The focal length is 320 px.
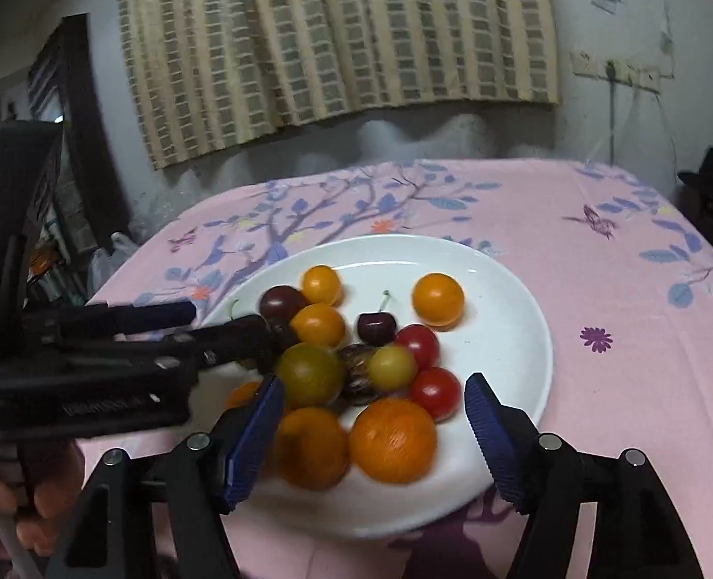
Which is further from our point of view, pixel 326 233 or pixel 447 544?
pixel 326 233

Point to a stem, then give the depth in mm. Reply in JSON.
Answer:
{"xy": [385, 300], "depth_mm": 262}

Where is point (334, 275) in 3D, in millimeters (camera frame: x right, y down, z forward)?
(-18, -12, 263)

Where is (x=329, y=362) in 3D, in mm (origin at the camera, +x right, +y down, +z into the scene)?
(-14, 38, 162)

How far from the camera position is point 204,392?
20.4 cm

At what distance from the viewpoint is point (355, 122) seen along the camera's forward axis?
87.9 centimetres

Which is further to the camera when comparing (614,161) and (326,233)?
(614,161)

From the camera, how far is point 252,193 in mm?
578

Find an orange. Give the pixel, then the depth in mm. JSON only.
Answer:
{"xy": [392, 440], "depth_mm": 131}

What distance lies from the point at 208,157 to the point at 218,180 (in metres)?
0.103

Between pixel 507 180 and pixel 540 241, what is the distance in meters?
0.172

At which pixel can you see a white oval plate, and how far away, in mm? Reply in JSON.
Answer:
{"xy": [508, 317], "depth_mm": 201}

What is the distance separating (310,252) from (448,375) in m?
0.191

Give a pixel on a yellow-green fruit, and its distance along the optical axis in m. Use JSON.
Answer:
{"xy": [392, 369], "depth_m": 0.161}

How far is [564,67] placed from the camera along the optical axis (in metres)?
0.599

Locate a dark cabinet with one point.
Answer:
[78, 125]

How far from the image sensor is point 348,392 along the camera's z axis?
0.572 feet

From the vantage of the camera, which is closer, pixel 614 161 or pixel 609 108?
pixel 609 108

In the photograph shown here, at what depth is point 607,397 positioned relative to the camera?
145 millimetres

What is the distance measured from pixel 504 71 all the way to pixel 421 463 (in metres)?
0.832

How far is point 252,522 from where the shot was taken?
5.45 inches

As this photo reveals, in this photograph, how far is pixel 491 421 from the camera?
0.087 m
